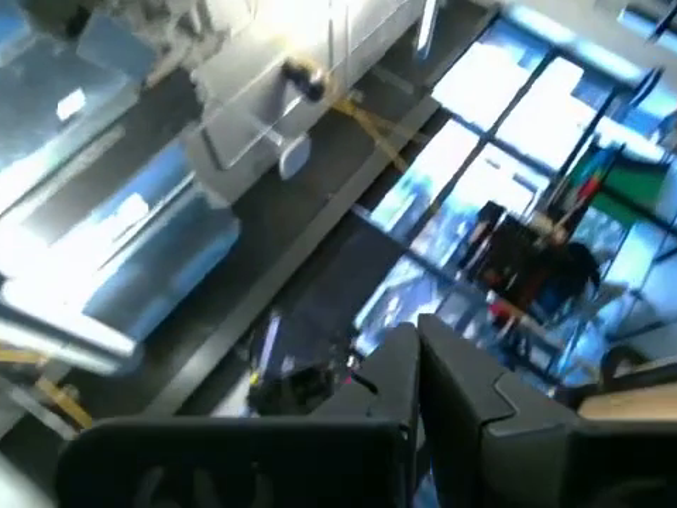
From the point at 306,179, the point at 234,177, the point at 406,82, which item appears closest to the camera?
the point at 234,177

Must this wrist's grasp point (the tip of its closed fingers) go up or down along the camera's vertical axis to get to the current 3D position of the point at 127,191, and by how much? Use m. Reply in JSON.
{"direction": "up", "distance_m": 0.381}

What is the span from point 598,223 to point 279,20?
2.913m

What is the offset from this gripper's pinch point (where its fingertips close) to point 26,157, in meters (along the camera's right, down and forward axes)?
(-1.526, -0.486, 2.201)

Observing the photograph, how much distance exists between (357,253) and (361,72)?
1.502 meters

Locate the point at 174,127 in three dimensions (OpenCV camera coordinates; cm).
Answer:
(-95.6, -73.9, 274.3)

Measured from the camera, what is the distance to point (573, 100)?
3.699 m

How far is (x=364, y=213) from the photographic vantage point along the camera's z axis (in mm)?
3463

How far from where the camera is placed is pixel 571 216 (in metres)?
2.807

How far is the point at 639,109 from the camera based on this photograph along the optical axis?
11.546ft

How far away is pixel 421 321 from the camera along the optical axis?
9.9 centimetres

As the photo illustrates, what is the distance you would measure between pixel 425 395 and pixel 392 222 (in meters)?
3.366

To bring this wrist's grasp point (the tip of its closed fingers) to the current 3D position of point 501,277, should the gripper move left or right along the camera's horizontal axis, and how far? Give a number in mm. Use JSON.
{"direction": "right", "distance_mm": 880}

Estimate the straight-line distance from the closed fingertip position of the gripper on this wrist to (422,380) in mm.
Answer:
21

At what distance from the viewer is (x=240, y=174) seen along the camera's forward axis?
3.323m

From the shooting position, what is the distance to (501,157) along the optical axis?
3536mm

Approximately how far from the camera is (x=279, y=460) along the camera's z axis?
1.39 inches

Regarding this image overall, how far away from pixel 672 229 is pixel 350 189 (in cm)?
236.7

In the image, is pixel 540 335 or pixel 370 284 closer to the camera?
pixel 540 335

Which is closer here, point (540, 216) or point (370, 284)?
point (540, 216)

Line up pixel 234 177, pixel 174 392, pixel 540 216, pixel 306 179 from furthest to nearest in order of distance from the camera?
pixel 306 179 > pixel 234 177 > pixel 174 392 > pixel 540 216

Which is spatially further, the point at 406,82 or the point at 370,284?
the point at 406,82

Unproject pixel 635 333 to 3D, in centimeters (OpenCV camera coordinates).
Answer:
(199.0, 53.5, 290.9)

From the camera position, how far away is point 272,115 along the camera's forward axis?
326.1 cm

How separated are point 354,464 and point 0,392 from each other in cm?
350.5

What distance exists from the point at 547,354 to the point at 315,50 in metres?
2.654

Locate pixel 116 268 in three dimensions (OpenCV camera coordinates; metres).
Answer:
(-1.334, 0.089, 2.850)
